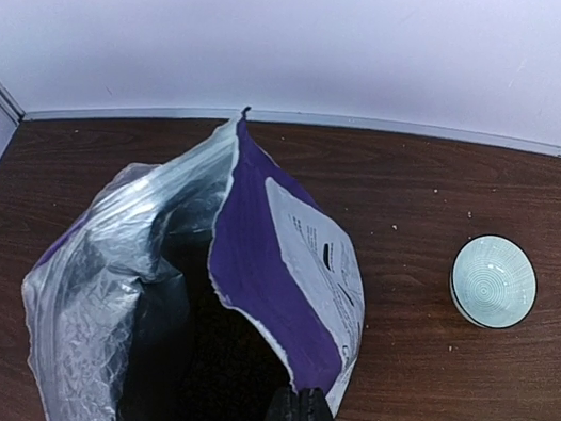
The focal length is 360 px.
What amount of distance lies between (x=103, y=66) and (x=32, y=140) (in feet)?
0.80

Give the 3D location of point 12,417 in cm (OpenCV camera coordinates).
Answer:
(-39.7, 30.2, 37.0)

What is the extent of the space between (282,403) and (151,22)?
0.53 metres

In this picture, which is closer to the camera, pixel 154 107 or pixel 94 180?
pixel 94 180

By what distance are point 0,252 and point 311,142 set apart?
22.34 inches

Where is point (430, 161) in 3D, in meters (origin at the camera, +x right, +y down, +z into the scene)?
(0.222, -0.073, 0.504)

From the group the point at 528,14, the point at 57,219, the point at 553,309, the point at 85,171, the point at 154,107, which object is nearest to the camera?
the point at 528,14

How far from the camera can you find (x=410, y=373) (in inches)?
14.64

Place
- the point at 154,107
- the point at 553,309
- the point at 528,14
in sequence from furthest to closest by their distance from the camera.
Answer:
the point at 154,107 > the point at 553,309 > the point at 528,14

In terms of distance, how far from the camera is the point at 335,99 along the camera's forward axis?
53.9cm

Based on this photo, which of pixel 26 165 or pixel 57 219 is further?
pixel 26 165

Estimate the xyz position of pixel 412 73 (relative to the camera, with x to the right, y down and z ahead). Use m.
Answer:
(0.185, -0.195, 0.463)

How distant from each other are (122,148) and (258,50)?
283 millimetres

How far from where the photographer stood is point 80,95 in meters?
0.61

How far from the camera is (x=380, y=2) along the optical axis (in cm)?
37.9

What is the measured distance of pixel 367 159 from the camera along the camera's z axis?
0.51 m

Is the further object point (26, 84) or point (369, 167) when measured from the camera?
point (26, 84)

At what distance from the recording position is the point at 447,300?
1.335 ft

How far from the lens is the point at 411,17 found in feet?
1.27

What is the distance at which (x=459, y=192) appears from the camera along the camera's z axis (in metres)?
0.47

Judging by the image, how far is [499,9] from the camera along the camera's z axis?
0.34 m

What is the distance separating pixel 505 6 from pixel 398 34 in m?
0.15

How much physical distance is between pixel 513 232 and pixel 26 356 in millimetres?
728
